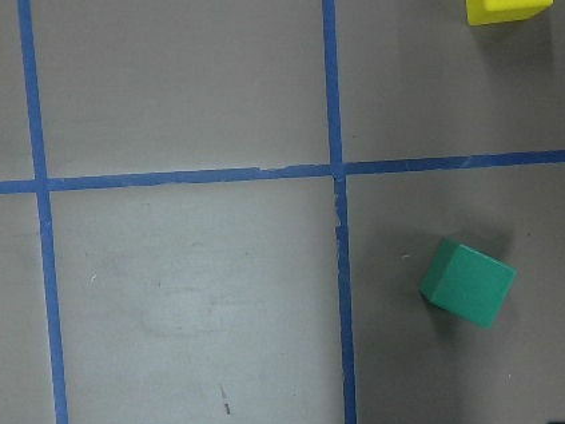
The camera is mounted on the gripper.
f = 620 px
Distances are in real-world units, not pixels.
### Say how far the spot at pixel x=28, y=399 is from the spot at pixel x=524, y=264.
16.6 in

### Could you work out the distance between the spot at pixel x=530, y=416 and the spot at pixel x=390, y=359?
5.1 in

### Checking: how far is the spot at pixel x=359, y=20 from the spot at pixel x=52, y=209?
11.3 in

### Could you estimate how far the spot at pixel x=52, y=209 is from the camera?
19.8 in

